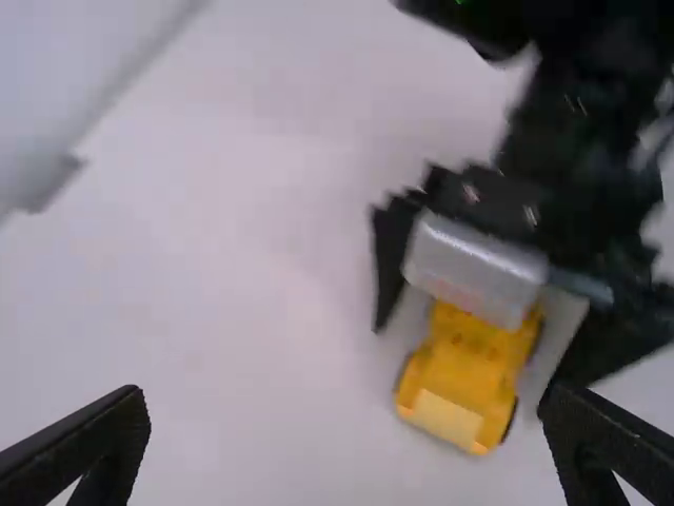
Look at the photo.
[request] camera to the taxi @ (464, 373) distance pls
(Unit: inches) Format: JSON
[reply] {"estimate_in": 8.4}
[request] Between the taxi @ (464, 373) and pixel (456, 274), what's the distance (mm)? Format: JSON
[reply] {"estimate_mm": 100}
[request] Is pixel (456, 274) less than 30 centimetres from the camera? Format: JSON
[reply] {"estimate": true}
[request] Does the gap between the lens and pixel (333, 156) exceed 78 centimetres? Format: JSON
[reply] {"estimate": false}
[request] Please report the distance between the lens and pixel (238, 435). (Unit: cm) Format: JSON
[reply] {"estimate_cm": 25.1}
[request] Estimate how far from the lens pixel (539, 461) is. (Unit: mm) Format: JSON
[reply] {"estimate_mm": 220}
